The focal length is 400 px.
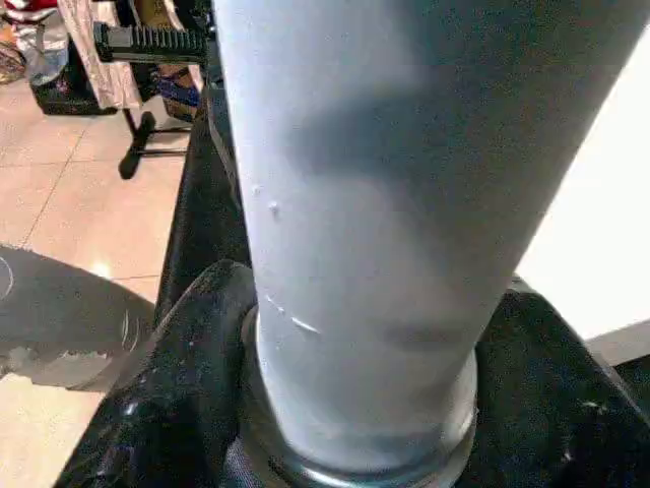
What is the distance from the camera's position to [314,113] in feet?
0.151

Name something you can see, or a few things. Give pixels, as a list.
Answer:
- leg (355, 204)
- black stand (142, 46)

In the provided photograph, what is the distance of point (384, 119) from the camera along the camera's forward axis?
0.044 metres

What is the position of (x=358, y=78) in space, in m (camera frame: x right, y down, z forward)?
(0.003, -0.018, 0.043)

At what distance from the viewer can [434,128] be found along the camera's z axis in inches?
1.71

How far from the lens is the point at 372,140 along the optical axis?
46 millimetres

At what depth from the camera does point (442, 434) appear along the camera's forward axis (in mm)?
80

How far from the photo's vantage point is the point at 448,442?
8.1 centimetres

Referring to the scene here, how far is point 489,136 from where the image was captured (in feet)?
0.142

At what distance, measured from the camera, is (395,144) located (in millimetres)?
45

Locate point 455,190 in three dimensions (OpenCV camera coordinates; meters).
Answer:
(0.015, -0.007, 0.047)
